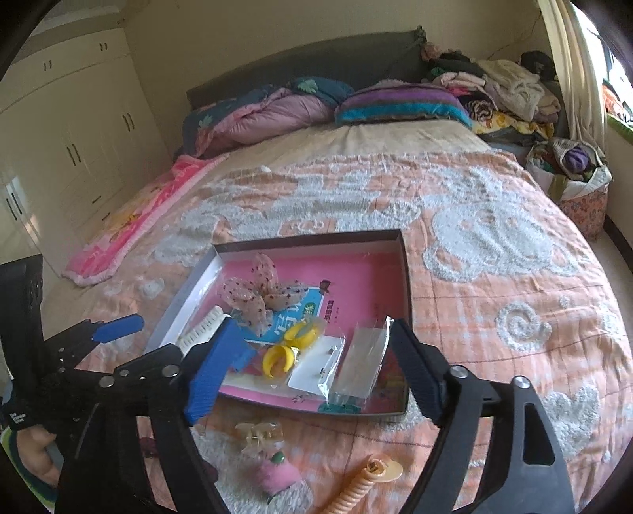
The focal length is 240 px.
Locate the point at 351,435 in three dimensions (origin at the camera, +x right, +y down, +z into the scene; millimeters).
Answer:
(32, 154, 169)

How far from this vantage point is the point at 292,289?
0.29 metres

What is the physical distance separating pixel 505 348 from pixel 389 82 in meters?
1.41

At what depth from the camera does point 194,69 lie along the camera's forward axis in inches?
65.53

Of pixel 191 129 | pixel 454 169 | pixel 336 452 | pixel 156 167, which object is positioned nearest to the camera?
pixel 336 452

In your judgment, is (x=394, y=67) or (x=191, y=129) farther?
(x=394, y=67)

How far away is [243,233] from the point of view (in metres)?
0.47

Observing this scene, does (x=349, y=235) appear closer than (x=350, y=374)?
No

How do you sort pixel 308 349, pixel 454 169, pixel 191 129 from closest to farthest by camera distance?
pixel 308 349, pixel 454 169, pixel 191 129

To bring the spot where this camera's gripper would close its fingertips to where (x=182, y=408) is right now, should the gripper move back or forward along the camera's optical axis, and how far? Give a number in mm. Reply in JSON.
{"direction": "back", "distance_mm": 73}

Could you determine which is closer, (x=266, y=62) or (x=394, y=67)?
(x=394, y=67)

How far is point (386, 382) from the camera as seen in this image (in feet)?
0.64

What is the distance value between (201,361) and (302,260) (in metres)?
0.28

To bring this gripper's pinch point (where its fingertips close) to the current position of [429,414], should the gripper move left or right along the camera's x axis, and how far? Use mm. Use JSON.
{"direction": "right", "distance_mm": 37}

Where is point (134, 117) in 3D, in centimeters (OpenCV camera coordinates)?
(-202.1, -159.7, 180.4)

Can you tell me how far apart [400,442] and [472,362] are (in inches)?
3.94

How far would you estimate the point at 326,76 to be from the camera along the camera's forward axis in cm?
149.7

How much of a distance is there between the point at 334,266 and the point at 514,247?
27.2 centimetres

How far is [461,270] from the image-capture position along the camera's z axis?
0.27 metres

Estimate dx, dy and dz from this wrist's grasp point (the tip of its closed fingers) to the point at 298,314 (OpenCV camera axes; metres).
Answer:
(-0.020, 0.028, 0.150)

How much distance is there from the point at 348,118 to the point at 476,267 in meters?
0.96

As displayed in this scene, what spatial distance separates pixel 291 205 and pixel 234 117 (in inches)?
37.37

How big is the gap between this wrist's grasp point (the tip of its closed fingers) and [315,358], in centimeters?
11.0

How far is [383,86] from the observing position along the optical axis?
944 mm

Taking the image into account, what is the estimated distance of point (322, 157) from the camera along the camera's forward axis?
712mm

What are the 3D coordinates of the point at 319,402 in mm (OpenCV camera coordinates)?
(4, 131, 195)

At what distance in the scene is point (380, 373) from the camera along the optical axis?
203mm
